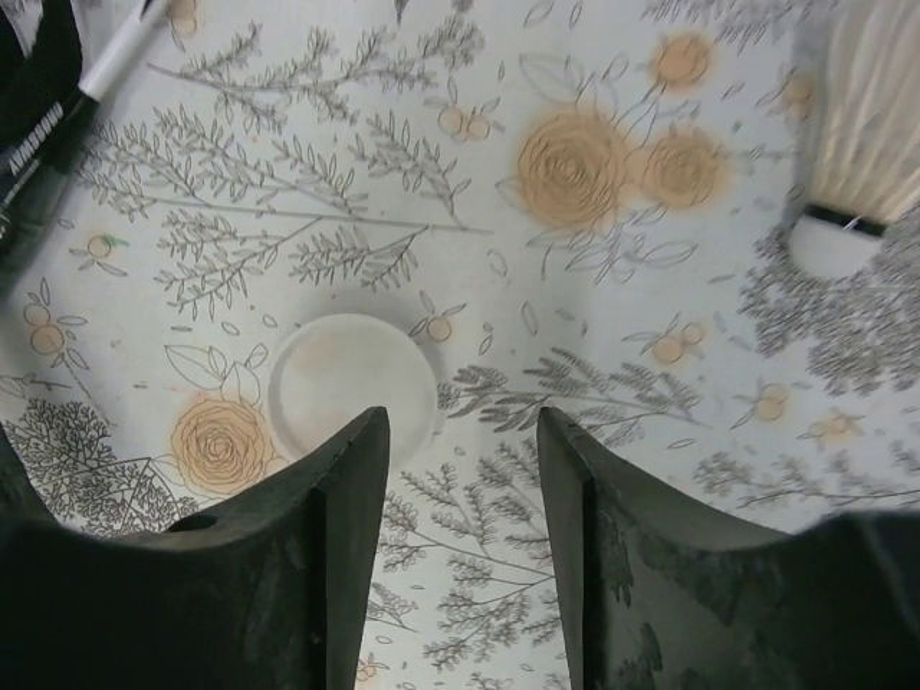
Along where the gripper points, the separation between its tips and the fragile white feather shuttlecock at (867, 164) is 8.2 centimetres.
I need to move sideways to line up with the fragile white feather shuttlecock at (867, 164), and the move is 13.3 centimetres to the right.
